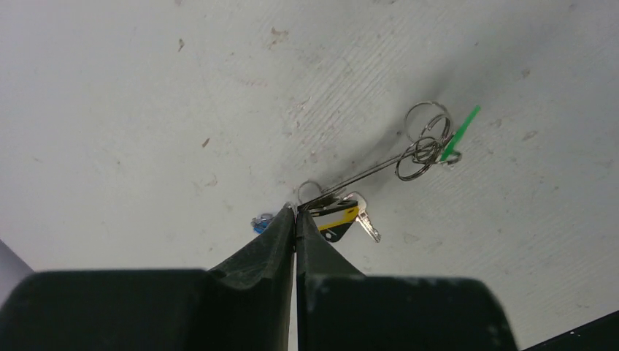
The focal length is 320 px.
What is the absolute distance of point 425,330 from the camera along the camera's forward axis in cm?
3.0

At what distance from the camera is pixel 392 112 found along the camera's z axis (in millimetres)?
253

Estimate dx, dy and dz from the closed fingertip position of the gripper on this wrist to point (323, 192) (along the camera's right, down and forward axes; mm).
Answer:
(19, -5, 145)

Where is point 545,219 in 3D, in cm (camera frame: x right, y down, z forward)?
(18.5, 3.1, 24.3)

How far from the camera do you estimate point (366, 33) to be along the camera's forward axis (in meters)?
0.240

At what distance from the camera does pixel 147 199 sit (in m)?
0.366

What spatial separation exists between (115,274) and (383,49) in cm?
24.6

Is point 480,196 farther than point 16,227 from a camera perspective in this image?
No

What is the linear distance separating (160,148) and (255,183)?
0.113m

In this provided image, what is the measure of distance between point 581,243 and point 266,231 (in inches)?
10.38

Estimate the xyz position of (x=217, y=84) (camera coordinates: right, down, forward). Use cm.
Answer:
(-8.3, -8.8, 29.1)

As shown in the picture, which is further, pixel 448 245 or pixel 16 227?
pixel 16 227

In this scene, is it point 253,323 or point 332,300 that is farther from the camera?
point 253,323

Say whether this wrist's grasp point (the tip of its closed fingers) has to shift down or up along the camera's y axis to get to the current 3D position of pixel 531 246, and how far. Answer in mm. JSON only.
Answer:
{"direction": "down", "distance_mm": 37}

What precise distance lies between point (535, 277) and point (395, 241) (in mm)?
116

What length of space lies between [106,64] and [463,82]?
1.109ft

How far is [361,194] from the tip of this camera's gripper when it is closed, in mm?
144

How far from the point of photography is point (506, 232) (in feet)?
0.839

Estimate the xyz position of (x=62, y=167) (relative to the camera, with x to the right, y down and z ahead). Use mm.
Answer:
(-308, -16, 392)

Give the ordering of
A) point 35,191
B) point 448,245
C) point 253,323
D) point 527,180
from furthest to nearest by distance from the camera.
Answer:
point 35,191 → point 448,245 → point 527,180 → point 253,323

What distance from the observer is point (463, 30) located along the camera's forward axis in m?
0.220

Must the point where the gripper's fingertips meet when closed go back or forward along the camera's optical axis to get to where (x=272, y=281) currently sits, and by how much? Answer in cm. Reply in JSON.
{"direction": "back", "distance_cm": 7.8}

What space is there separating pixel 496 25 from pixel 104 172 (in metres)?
0.416

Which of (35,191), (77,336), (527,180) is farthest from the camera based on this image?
(35,191)

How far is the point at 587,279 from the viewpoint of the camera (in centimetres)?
24.9

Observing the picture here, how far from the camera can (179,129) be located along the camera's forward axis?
1.051 ft

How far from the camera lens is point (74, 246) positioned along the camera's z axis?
0.437 meters
